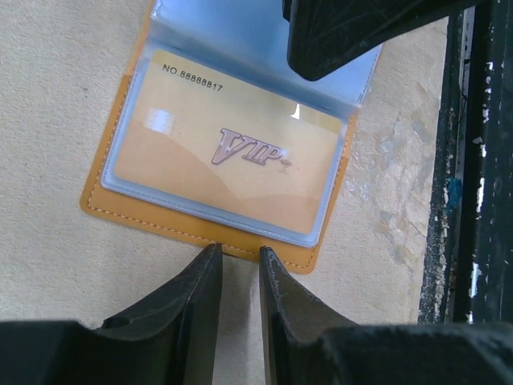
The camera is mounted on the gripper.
[request] how long the orange-gold VIP card at [225, 153] is? Report lengths in m. A rough figure will do.
[reply] The physical length of the orange-gold VIP card at [225, 153] comes to roughly 0.09 m.
[request] To grasp the orange-gold VIP card at [225, 153], what opening width is needed? Report lengths in m. A rough figure will do.
[reply] The orange-gold VIP card at [225, 153] has a width of 0.06 m.
[request] how far away is the orange-gold VIP card at [225, 153] from the camera in this shot
Report lengths in m. A rough figure will do.
[reply] Seen from the camera, the orange-gold VIP card at [225, 153] lies at a depth of 0.14 m.
